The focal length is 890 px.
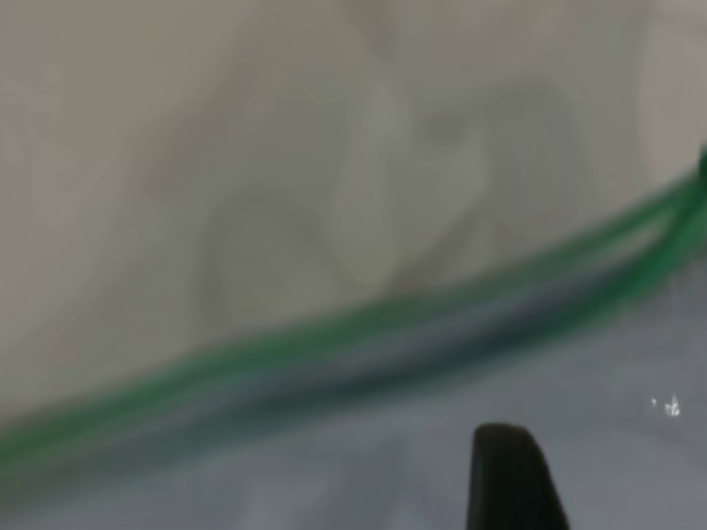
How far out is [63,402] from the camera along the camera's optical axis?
0.271m

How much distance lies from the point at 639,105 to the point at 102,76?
204mm

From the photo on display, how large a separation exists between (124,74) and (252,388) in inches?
4.39

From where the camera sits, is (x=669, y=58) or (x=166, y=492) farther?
(x=669, y=58)

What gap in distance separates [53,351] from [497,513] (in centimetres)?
20.5

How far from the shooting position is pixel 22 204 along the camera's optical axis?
27.8cm

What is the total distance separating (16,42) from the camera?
288 mm

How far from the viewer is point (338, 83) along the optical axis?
318mm

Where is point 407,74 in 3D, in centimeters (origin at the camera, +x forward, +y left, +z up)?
(32.9, -2.0, 7.0)

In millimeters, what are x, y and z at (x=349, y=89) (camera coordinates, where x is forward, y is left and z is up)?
(319, 2, 62)

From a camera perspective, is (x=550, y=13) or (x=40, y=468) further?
(x=550, y=13)

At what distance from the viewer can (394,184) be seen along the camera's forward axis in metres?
0.315

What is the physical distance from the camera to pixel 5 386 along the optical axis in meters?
0.267

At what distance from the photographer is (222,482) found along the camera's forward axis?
27.9 cm

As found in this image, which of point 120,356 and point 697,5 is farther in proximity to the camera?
point 697,5

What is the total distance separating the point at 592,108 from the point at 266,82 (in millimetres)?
129

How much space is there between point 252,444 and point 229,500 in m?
0.018

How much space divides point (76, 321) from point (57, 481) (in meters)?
0.049

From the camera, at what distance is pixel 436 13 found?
1.106 ft

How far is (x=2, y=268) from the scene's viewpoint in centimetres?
27.3

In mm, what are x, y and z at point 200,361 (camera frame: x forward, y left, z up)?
(284, 49, -31)
